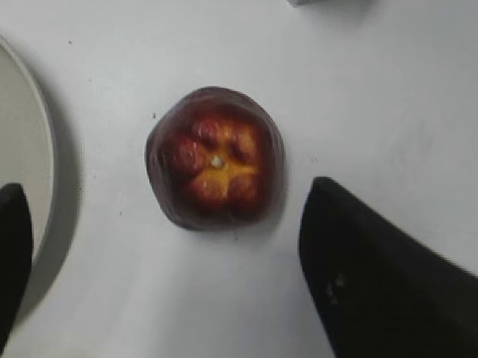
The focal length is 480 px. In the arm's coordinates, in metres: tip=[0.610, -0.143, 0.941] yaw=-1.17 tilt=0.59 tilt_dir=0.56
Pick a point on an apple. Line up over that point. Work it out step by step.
Apple: at (218, 158)
Where the gripper would land: (185, 211)
Gap right in the picture ≈ 0.014 m
Gap up in the picture ≈ 0.020 m
Picture right, in the arm's axes = (cos(yaw), sin(yaw)) = (cos(-1.17), sin(-1.17)) = (0.390, -0.921)
Picture up, in the arm's axes = (-sin(yaw), cos(yaw)) = (0.921, 0.390)
Move = gap right × picture right + gap up × picture up = 0.014 × (0.390, -0.921) + 0.020 × (0.921, 0.390) = (0.024, -0.005) m
New position = tip + move = (0.610, -0.143) + (0.024, -0.005) = (0.634, -0.148) m
Distance to move = √(0.024² + (-0.005)²) = 0.025 m
Lined up before moving (within 0.02 m)? 0.025 ≥ 0.02, so no
